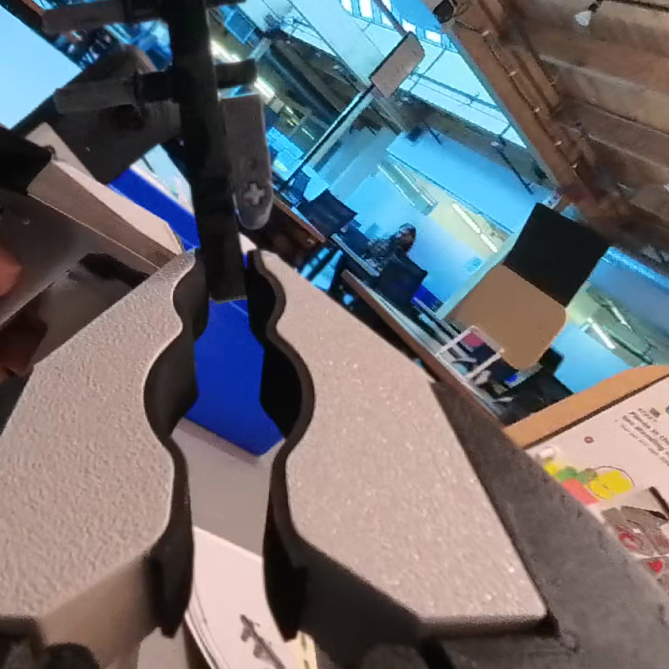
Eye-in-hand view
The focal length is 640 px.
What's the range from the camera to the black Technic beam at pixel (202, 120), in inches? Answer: The black Technic beam at pixel (202, 120) sits about 4.7 inches away.
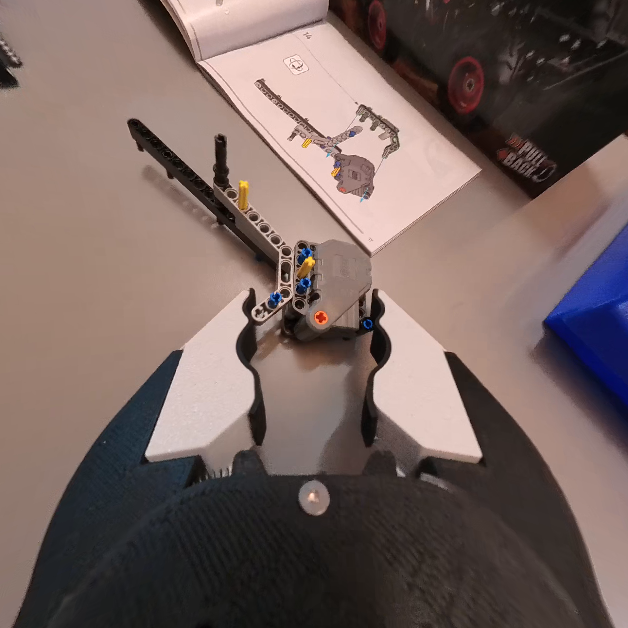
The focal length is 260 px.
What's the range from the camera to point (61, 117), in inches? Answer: Point (61, 117) sits about 6.6 inches away.
